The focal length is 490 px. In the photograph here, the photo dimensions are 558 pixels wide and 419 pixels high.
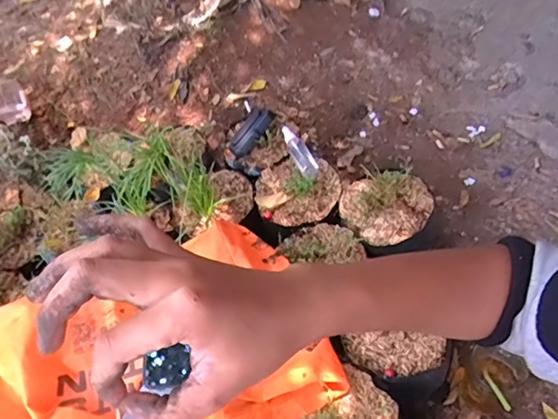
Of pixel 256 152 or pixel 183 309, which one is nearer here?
pixel 183 309

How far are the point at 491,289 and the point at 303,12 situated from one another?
4.020ft

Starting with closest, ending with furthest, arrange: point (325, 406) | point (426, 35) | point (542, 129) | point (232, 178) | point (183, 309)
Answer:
point (183, 309)
point (325, 406)
point (232, 178)
point (542, 129)
point (426, 35)

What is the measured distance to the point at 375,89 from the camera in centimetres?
121.5

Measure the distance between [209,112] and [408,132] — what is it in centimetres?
47.5

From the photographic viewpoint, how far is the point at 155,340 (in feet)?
0.711

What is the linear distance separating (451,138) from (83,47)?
98.8 centimetres

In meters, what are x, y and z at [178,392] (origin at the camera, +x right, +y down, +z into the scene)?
(-0.048, 0.087, 0.232)

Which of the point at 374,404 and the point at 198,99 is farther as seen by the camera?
the point at 198,99

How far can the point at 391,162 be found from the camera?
3.545ft

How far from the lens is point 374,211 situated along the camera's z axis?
784 millimetres

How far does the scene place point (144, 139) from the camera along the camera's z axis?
948 mm

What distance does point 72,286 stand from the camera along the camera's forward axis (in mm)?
211

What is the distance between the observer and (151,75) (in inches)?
48.90

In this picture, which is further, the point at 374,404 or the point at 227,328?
the point at 374,404

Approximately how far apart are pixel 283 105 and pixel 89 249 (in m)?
1.006

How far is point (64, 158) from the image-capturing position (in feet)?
3.308

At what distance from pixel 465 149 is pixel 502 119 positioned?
0.122 metres

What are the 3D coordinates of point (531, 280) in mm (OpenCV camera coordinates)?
(169, 47, 327)

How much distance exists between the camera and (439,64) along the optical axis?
125.9 cm

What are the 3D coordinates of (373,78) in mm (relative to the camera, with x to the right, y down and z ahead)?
(237, -327, 1226)

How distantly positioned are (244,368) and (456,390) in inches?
24.70

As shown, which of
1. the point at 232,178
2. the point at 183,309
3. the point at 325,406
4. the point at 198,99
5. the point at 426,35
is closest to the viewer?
the point at 183,309
